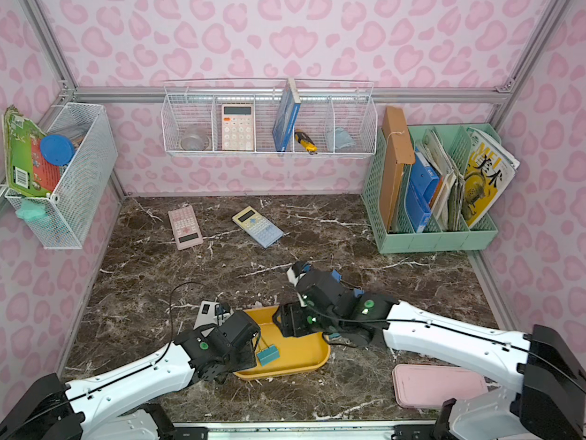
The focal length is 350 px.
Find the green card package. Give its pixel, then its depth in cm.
(27, 173), 70.7 cm
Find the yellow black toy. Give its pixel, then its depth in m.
(301, 138), 0.976 m
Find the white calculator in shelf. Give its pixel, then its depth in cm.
(236, 120), 95.5 cm
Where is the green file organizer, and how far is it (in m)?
(431, 188), 0.977 m
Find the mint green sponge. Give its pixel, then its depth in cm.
(29, 209), 64.5 cm
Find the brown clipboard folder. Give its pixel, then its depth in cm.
(399, 152), 85.1 cm
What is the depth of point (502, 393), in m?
0.536
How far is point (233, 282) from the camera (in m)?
1.009
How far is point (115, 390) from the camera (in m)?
0.474
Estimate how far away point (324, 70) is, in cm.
95.0
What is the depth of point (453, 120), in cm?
106.3
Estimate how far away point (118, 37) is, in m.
0.874
